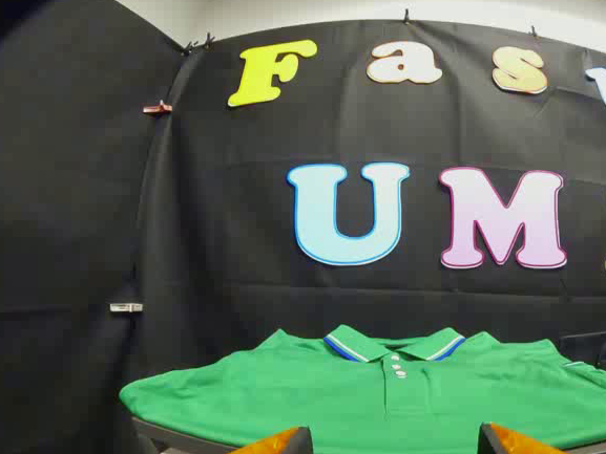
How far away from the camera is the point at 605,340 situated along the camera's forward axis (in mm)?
343

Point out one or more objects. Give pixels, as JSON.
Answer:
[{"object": "green polo shirt", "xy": [402, 405]}]

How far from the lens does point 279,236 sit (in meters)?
0.975

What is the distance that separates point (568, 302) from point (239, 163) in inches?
42.26

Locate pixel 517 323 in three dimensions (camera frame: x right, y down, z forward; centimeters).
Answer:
(56.4, 28.3, 75.1)

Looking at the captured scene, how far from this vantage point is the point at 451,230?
2.798 ft

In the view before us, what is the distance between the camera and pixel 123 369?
95.0 cm

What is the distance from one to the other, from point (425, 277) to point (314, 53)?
36.74 inches

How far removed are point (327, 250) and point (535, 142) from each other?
717 mm

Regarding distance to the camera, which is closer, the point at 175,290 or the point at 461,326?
the point at 461,326

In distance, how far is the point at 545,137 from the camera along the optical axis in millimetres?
823

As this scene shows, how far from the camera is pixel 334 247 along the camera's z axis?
36.53 inches

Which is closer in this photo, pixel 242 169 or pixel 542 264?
pixel 542 264

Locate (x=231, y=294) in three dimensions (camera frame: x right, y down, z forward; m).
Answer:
(-0.218, 0.216, 0.994)

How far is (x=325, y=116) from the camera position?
1003mm

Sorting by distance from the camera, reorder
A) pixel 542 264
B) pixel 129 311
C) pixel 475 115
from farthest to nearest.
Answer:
1. pixel 129 311
2. pixel 475 115
3. pixel 542 264

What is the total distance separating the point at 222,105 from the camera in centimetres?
111.0

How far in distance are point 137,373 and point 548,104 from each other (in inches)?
66.85
